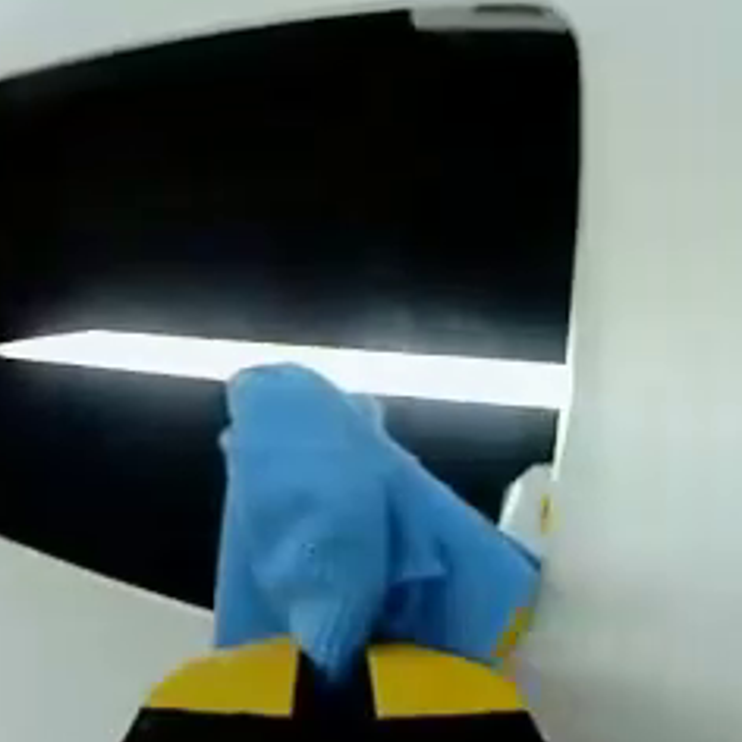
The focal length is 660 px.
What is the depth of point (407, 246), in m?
0.14
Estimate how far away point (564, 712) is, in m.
0.11
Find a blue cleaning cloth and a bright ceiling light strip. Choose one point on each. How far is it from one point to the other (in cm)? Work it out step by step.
Blue cleaning cloth: at (350, 548), depth ≈ 10.4 cm
Bright ceiling light strip: at (394, 375), depth ≈ 13.8 cm
Offset in the image plane ≈ 2.9 cm
Depth offset = 13.8 - 10.4 = 3.4 cm
Total distance = √(offset in the image plane² + depth offset²) = √(2.9² + 3.4²) = 4.5 cm
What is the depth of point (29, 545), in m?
0.17
